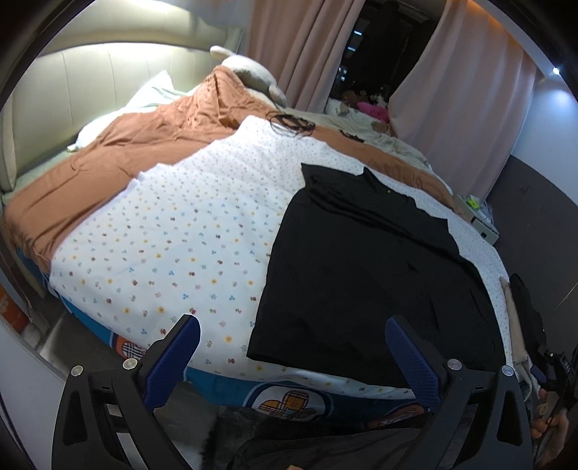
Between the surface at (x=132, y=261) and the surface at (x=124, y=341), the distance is 10.7 cm.
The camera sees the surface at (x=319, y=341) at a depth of 23.0 cm.
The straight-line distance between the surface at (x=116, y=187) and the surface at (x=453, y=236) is 103.8 cm.
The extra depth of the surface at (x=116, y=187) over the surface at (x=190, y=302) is 10.6 cm.
